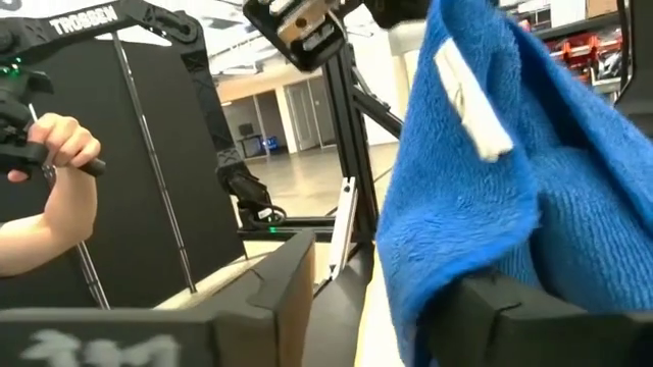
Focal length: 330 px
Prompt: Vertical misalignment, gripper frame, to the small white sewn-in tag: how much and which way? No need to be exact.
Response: Approximately 46 millimeters up.

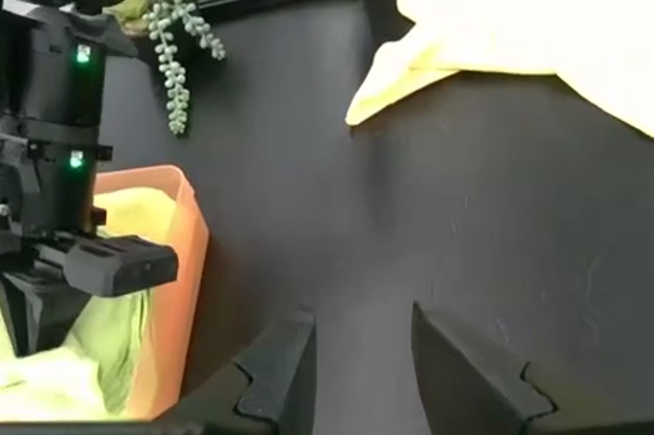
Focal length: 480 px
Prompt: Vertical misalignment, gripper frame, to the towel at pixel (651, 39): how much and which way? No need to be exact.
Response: Approximately 80 millimeters up.

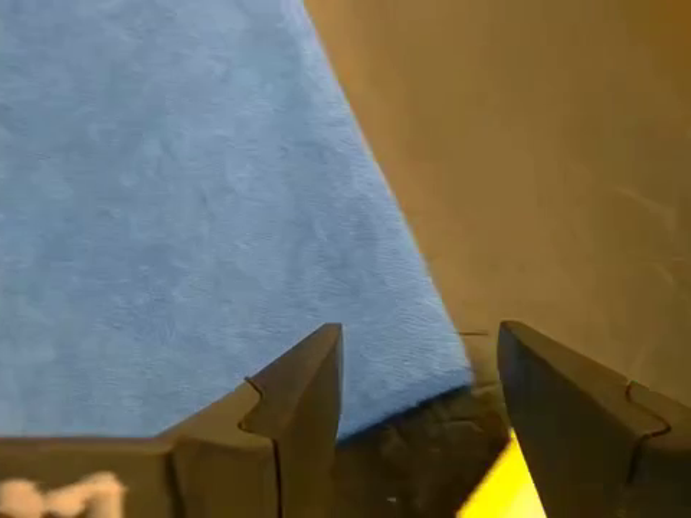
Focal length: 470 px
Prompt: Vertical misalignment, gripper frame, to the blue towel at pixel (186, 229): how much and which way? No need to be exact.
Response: Approximately 10 millimeters up.

